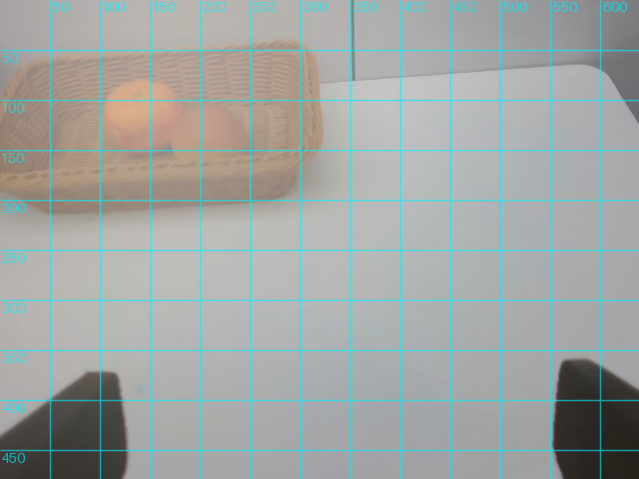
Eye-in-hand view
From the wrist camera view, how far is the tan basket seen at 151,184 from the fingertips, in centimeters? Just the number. 42.1
